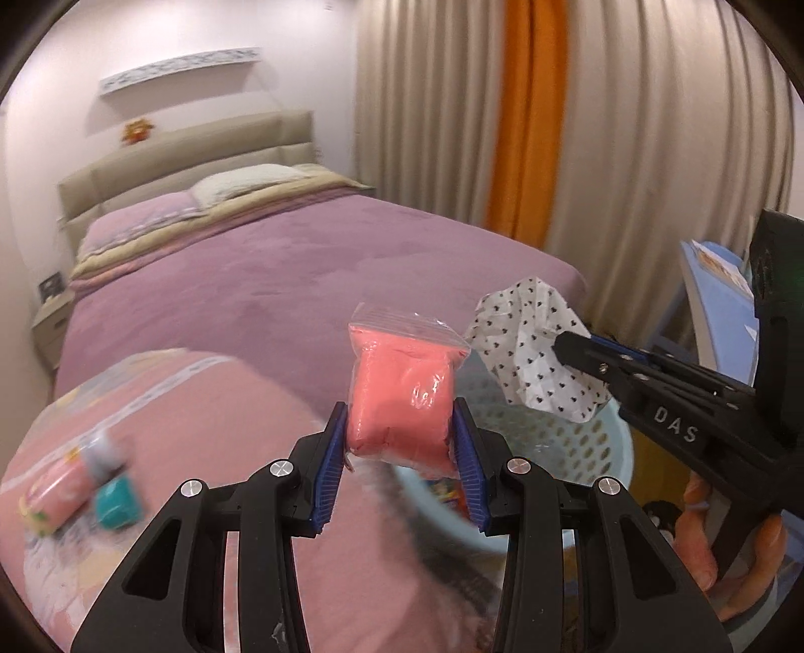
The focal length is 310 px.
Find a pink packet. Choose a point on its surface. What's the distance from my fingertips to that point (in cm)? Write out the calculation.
Where the fingertips would meet: at (402, 413), depth ≈ 13.1 cm
Pink packet: at (408, 356), depth ≈ 12.5 cm
Ahead = object depth − fingertip depth = 12.5 − 13.1 = -0.6 cm
Right of the fingertips ≈ 0.3 cm
Down from the fingertips ≈ -2.5 cm
Straight-line distance = √(ahead² + right² + down²) = √((-0.6)² + 0.3² + (-2.5)²) = 2.6 cm
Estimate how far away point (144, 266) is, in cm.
98.6
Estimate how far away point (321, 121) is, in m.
1.971
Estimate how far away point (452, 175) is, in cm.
177.7
